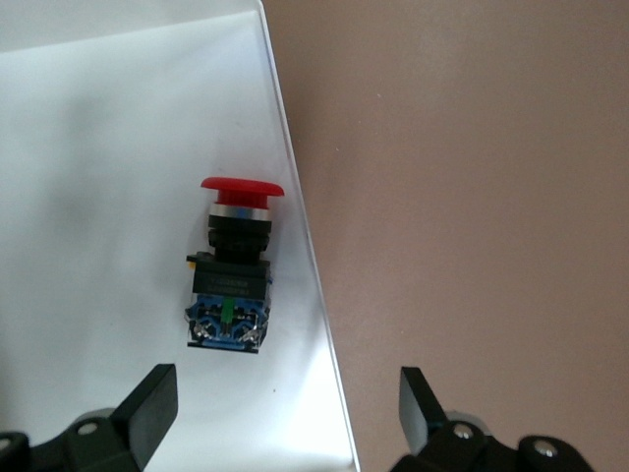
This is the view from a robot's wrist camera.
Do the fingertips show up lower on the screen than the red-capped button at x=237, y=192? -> yes
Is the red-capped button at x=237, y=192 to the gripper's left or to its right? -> left
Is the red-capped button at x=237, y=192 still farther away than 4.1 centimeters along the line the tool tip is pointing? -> no
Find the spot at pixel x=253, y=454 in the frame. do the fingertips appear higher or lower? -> higher
